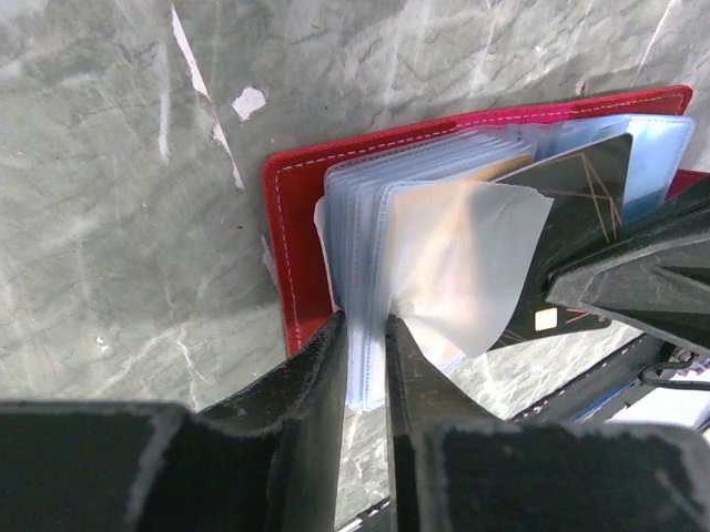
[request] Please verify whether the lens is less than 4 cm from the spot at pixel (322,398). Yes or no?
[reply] No.
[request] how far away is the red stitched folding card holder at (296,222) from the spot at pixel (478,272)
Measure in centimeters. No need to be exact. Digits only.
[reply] 6
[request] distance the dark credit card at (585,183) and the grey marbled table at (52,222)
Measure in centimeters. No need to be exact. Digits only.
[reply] 14
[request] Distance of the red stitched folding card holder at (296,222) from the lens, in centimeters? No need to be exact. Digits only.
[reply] 13
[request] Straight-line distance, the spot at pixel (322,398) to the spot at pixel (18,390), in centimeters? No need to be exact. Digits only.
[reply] 9
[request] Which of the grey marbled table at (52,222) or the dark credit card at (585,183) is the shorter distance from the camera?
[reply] grey marbled table
